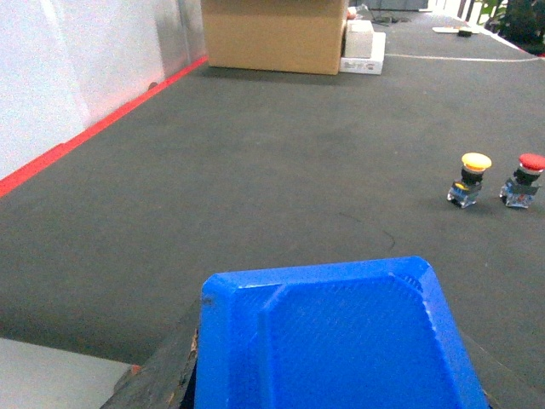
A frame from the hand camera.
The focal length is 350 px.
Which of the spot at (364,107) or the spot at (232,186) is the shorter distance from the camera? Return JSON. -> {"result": "spot at (232,186)"}
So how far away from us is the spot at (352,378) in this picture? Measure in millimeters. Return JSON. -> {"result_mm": 62}
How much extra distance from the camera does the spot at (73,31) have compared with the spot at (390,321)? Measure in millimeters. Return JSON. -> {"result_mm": 693}
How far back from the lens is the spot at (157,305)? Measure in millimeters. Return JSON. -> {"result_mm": 400}
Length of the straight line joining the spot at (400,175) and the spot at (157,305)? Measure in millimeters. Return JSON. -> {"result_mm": 462}
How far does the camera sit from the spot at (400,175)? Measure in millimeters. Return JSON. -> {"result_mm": 627}
